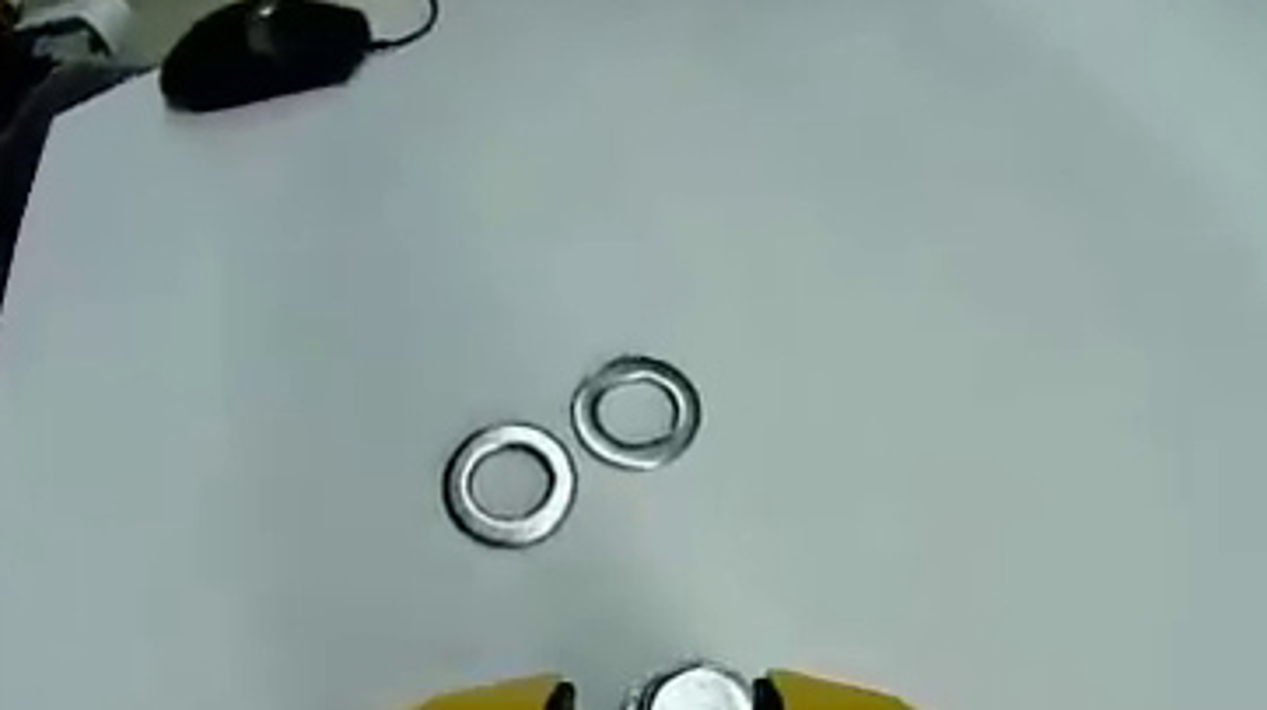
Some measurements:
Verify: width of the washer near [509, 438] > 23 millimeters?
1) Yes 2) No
1)
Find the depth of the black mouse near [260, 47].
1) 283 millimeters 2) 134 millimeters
1)
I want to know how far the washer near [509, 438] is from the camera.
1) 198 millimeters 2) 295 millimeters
1)
